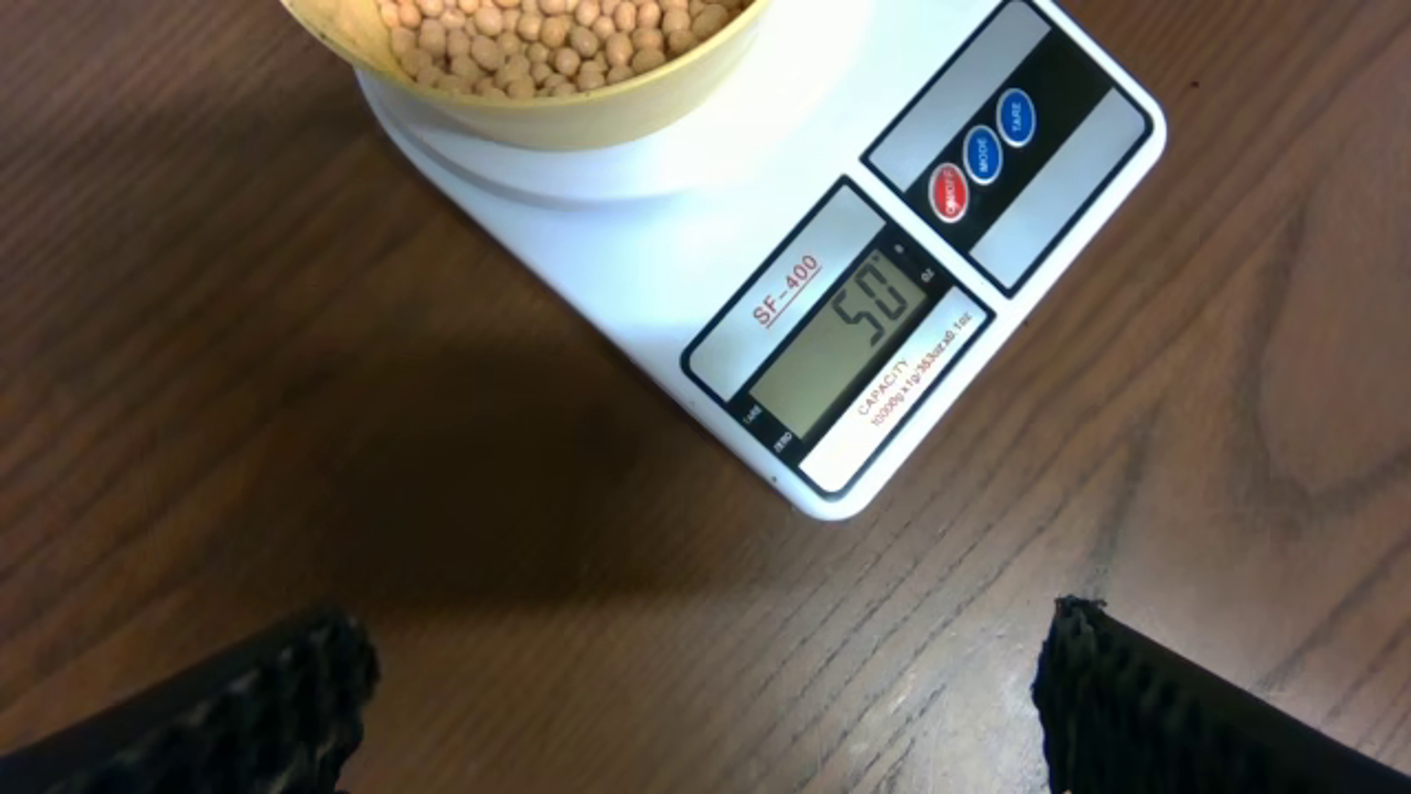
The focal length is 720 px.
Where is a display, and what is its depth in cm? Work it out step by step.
Position in the image: (845, 338)
Edges: (774, 413), (904, 275)
Size in the image = √((904 - 774)² + (413 - 275)²) = 190 px
Actual size ≈ 5.0 cm
Depth = focal length · actual size / size in the image = 720 · 5.0 / 190 = 18.9 cm
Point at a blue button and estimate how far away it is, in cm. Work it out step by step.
Position in the image: (1017, 113)
Edges: (1016, 89), (1016, 146)
Size in the image = 146 - 89 = 57 px
Actual size ≈ 1.6 cm
Depth = focal length · actual size / size in the image = 720 · 1.6 / 57 = 20.2 cm
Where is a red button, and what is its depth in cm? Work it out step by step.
Position in the image: (949, 179)
Edges: (950, 164), (950, 221)
Size in the image = 221 - 164 = 57 px
Actual size ≈ 1.5 cm
Depth = focal length · actual size / size in the image = 720 · 1.5 / 57 = 18.9 cm
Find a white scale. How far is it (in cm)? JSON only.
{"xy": [810, 250], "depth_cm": 18.2}
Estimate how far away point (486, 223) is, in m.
0.186
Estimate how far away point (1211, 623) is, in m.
0.185
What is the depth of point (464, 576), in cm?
18.4
